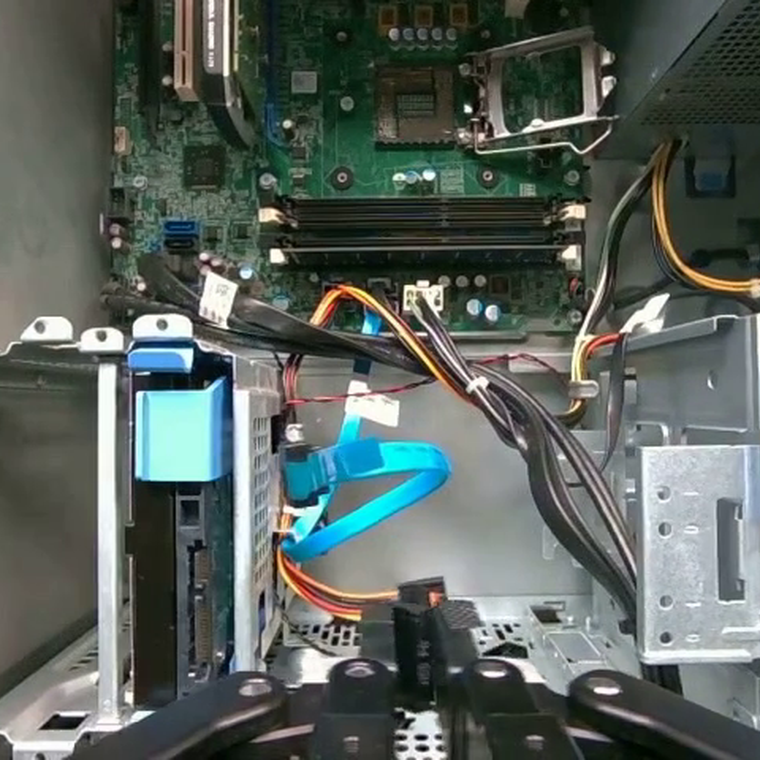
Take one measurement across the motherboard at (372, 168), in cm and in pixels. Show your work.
Real size ≈ 24.3 cm
Opposite edges: (114, 168), (585, 168)
Size in the image = 585 − 114 = 471 px
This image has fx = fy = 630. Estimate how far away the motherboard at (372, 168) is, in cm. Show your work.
Distance from the camera = focal length × real size ÷ size in the image = 630 × 24.3 ÷ 471 = 32.5 cm
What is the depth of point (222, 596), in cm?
19.4
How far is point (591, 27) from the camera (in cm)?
29.8
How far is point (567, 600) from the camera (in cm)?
33.2
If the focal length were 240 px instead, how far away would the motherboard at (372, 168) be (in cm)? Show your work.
Distance from the camera = focal length × real size ÷ size in the image = 240 × 24.3 ÷ 471 = 12.4 cm
